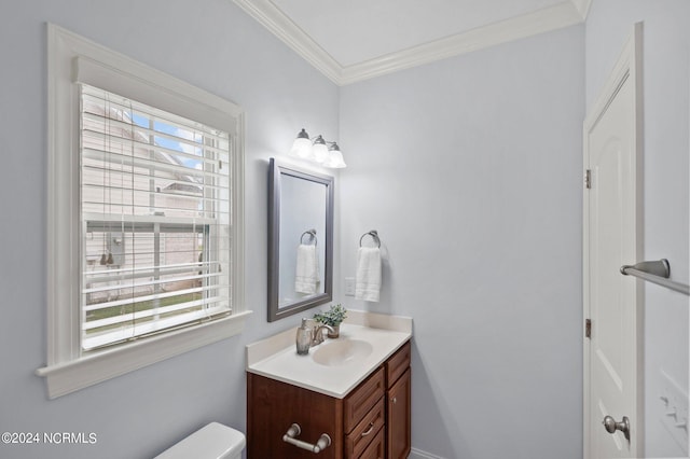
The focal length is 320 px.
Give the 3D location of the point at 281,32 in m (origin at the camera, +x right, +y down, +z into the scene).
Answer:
(-0.36, -1.11, 1.83)

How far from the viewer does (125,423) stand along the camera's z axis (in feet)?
3.67

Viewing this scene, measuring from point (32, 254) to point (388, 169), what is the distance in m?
1.81

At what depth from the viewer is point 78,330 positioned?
1001 mm

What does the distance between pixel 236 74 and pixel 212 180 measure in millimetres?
539

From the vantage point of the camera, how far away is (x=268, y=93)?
5.80 feet

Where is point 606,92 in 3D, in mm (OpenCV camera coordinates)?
(946, -497, 1170)

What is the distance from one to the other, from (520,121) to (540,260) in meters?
0.79

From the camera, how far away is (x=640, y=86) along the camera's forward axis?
853 mm

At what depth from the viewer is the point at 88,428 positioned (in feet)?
3.38

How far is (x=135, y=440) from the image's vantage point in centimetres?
115

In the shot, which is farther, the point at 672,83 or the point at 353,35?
the point at 353,35

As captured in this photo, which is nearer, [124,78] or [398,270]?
[124,78]

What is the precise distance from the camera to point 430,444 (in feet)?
6.71

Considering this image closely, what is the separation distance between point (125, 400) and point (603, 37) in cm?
225

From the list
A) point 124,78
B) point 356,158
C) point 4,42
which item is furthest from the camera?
point 356,158

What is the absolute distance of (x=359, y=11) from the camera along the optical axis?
5.67ft

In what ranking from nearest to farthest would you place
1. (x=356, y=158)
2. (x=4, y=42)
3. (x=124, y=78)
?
(x=4, y=42)
(x=124, y=78)
(x=356, y=158)

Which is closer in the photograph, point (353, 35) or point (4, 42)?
point (4, 42)

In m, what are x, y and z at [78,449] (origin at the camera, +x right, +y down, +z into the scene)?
(-0.83, 0.69, 1.01)

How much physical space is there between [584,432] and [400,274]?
1215 mm

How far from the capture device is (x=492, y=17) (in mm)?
1788

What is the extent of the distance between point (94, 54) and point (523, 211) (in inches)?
79.4
